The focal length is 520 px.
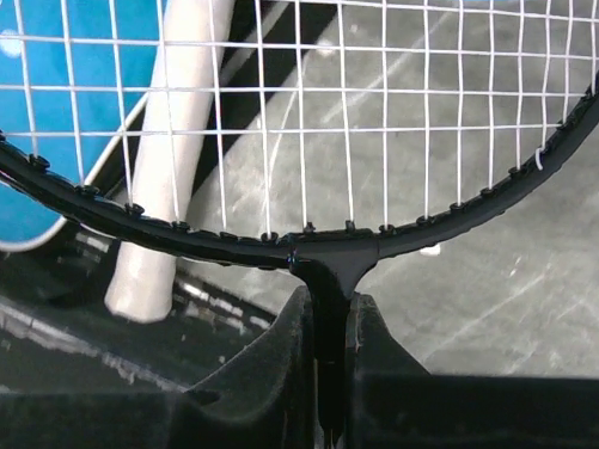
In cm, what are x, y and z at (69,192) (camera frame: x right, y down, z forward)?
(-4.6, -0.6, 11.0)

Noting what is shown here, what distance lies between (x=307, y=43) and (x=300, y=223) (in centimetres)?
8.5

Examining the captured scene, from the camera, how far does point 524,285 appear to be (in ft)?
0.823

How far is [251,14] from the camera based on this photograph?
23.0 cm

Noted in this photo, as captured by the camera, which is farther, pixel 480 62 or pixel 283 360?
pixel 480 62

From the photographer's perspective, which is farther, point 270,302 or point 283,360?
point 270,302

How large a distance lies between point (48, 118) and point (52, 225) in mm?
51

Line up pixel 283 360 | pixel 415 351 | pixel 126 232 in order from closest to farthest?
pixel 283 360, pixel 126 232, pixel 415 351

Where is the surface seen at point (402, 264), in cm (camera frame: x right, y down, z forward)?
(5.3, 2.0, 25.9)

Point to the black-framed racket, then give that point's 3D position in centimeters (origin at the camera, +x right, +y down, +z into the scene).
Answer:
(348, 246), at (1.2, 0.5, 12.1)

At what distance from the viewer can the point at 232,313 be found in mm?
286

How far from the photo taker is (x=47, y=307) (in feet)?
0.978

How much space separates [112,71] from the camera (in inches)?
9.52

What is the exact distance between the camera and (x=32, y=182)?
108 mm

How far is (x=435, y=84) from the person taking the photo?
9.02 inches

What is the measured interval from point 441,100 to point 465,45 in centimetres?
2.5

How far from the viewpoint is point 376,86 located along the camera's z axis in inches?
9.23

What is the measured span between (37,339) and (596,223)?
12.02 inches
